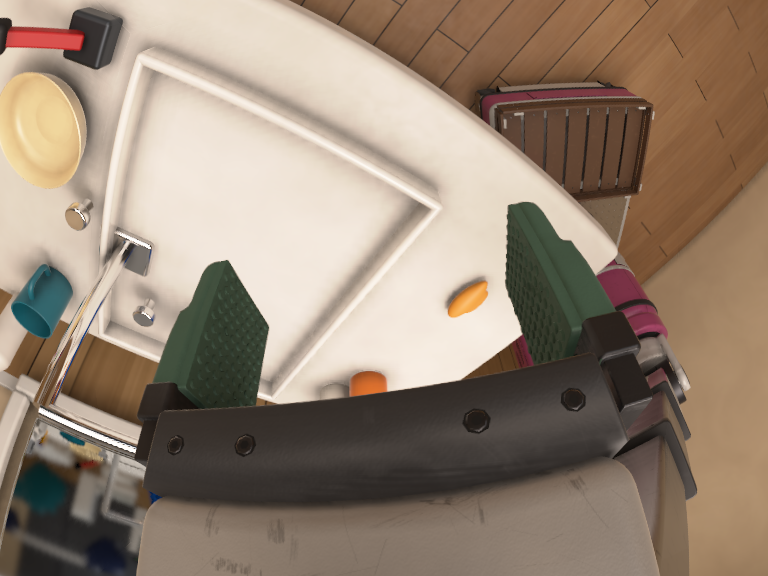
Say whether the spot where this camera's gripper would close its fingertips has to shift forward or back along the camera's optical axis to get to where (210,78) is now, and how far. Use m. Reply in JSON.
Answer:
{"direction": "forward", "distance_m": 0.158}

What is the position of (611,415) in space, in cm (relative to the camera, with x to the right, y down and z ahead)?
(3.9, 2.2, 5.4)

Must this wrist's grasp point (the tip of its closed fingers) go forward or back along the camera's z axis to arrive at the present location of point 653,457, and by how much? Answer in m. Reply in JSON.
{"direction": "forward", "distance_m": 0.083}

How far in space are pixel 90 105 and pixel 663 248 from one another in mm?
2262

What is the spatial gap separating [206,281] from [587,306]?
0.368ft

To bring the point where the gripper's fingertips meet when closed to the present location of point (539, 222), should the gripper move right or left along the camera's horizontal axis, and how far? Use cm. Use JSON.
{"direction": "right", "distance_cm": 4.9}

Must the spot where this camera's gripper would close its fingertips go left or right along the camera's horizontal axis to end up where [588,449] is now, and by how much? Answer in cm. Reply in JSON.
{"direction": "right", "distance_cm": 3.7}

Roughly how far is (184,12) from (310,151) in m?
0.204

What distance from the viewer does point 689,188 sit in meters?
1.355

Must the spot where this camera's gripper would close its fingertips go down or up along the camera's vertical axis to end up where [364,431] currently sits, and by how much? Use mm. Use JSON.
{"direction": "down", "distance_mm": 31}

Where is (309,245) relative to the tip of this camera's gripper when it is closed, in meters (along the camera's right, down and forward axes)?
(-0.091, -0.048, 0.336)

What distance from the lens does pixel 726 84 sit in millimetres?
964

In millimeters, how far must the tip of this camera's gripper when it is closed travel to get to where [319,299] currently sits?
416

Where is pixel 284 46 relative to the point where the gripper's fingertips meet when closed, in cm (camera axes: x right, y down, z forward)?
(-9.0, -22.3, 16.5)

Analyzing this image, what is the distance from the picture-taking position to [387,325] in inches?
23.00

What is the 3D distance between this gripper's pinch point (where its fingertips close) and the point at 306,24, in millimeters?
292

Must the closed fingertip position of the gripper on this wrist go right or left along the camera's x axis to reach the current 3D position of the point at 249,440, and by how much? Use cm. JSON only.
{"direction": "left", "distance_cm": 2.2}

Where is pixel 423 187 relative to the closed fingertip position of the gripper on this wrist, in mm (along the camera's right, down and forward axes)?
(47, -104, 267)

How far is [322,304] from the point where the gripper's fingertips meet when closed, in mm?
423

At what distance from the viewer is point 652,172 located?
1309 mm
